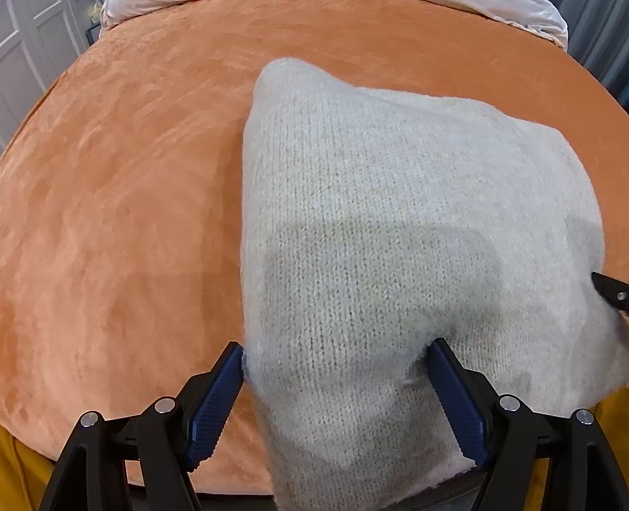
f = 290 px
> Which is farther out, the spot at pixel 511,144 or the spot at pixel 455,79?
The spot at pixel 455,79
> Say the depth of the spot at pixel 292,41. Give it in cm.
Roughly 33.2 centimetres
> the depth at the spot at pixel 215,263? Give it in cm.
Roughly 18.4 centimetres
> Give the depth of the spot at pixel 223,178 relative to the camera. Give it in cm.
Roughly 21.3 centimetres
